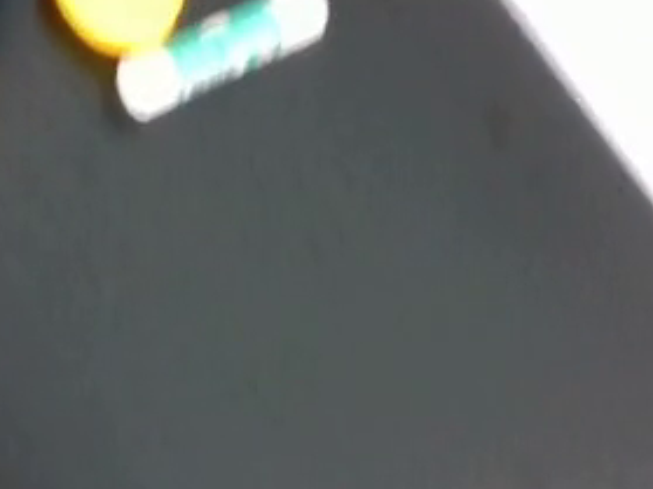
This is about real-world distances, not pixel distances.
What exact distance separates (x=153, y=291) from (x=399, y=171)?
0.416 ft

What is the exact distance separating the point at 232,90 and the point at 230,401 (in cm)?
11.8

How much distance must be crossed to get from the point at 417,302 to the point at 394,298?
0.011 m

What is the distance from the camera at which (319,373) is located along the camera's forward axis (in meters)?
0.506

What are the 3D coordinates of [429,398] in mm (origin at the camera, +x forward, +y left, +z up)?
(536, -39, -59)

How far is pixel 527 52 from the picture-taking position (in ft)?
1.962

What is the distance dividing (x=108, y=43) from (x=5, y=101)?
44 mm

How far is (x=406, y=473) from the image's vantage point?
1.697 ft

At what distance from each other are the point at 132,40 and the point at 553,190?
194 millimetres

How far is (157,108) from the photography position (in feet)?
1.642

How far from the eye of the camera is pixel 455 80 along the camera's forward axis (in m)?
0.582

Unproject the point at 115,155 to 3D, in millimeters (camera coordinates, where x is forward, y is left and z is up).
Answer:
(486, 73, 31)

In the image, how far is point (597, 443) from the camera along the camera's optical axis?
1.893 feet

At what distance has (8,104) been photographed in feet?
1.544

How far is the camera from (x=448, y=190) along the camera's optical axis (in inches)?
22.35

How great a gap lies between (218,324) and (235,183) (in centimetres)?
5.6

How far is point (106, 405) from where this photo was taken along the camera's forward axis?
45.6cm

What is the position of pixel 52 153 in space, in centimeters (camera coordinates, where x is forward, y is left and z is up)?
(47.4, 9.2, 3.1)
